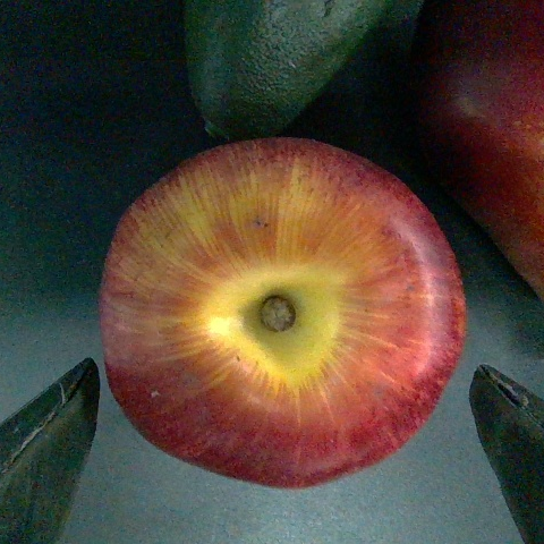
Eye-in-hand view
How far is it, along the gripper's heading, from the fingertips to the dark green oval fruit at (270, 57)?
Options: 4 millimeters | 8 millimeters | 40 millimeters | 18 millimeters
40 millimeters
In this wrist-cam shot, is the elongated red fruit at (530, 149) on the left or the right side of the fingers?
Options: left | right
right
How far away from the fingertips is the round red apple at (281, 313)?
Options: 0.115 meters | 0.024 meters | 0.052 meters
0.024 meters
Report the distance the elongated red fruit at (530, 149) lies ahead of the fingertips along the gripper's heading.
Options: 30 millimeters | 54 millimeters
30 millimeters
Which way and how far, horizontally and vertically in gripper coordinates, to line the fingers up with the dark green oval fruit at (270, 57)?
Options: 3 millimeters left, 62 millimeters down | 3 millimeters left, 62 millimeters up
3 millimeters left, 62 millimeters up
